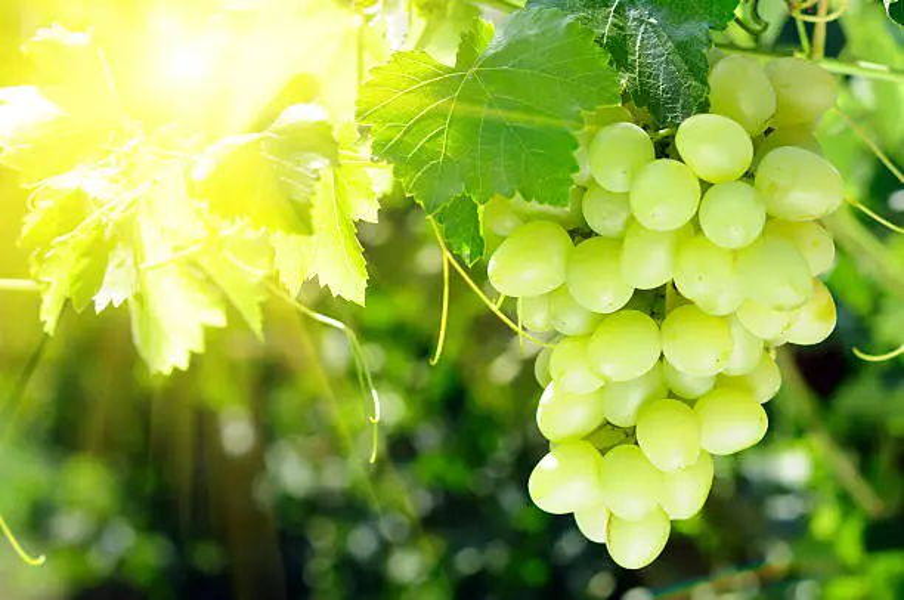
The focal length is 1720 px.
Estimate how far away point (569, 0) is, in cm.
52.3
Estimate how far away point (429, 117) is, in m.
0.520
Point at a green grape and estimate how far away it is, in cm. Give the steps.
Location: (798, 183)
Edge pixels: (757, 170), (842, 198)
Apparent span = √((842 − 757)² + (198 − 170)²) = 89 px
Physical span ≈ 2.6 cm
Distance from the camera = focal length × physical span / apparent span = 1720 × 2.6 / 89 = 50.2 cm
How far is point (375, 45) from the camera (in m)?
0.660
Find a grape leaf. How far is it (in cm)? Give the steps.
Location: (491, 111)
Edge pixels: (372, 147), (612, 70)
Apparent span = √((612 − 372)² + (147 − 70)²) = 252 px
Physical span ≈ 7.5 cm
Distance from the camera = focal length × physical span / apparent span = 1720 × 7.5 / 252 = 51.2 cm
